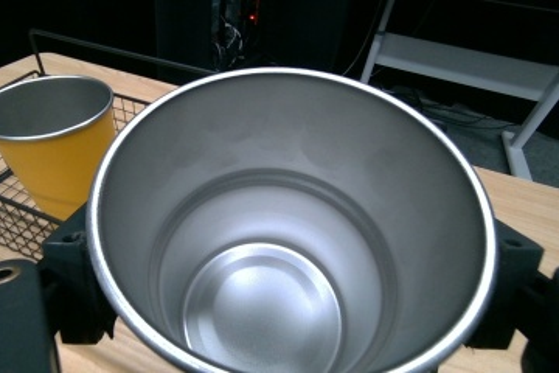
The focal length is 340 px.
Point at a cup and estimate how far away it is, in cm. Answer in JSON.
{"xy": [44, 120], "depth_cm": 26.2}
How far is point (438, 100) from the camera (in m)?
1.907
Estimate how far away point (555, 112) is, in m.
1.631
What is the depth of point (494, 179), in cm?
37.1
